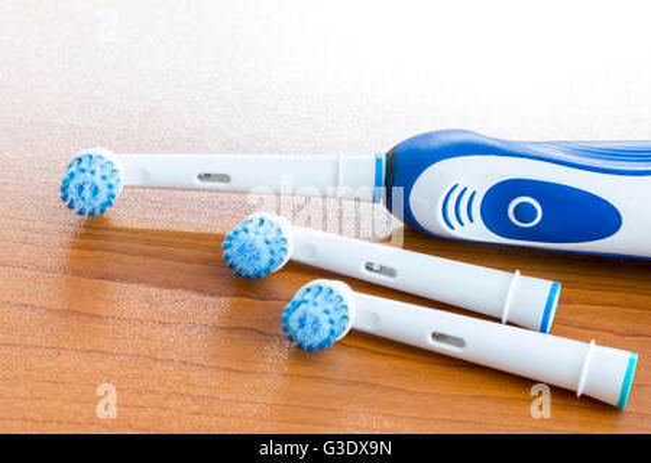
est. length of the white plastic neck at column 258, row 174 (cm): 6.1
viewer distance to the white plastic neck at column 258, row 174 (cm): 30.8
